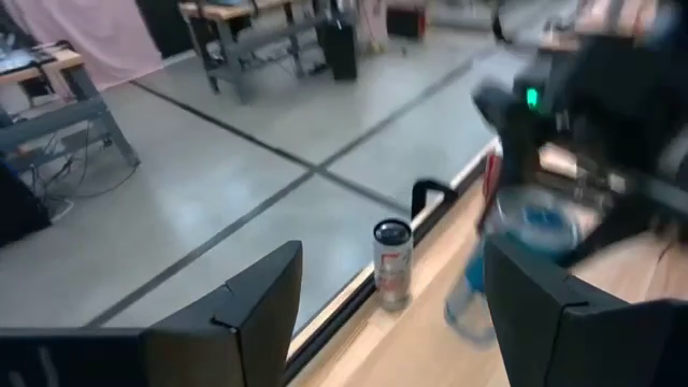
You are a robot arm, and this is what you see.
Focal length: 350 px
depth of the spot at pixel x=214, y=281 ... 171 centimetres.
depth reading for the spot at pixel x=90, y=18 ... 389 centimetres.
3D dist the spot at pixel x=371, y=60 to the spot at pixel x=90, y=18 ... 321 centimetres.
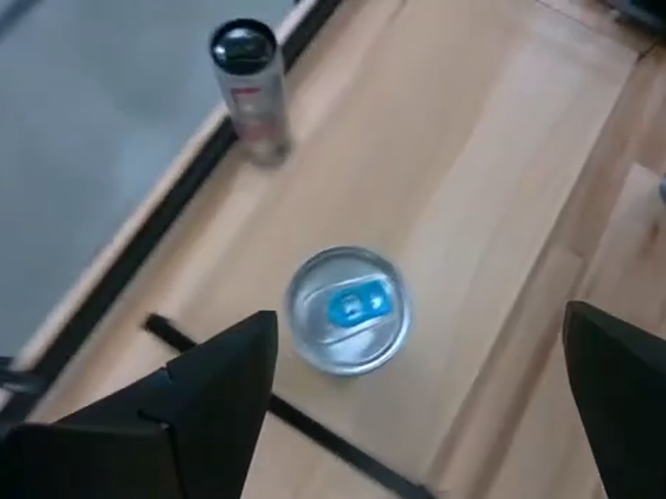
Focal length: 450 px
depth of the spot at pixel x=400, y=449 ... 29 centimetres.
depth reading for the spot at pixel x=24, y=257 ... 133 centimetres.
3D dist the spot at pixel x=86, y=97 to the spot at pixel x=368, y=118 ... 144 centimetres.
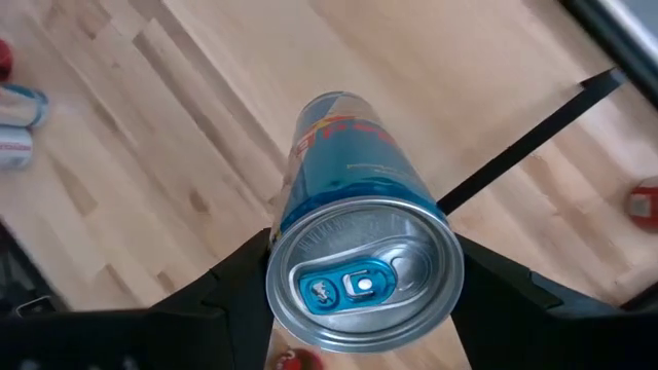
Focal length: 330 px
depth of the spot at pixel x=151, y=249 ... 44 centimetres.
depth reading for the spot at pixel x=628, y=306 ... 36 centimetres.
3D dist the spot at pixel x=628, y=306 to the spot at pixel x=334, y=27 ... 42 centimetres.
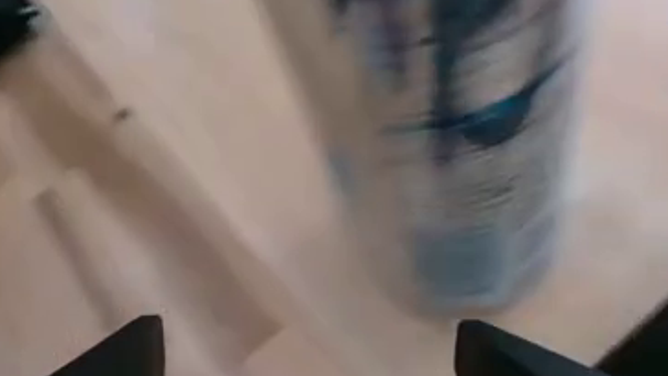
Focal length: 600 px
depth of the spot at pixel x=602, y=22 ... 20 centimetres.
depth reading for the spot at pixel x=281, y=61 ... 23 centimetres.
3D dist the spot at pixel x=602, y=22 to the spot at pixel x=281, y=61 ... 11 centimetres.
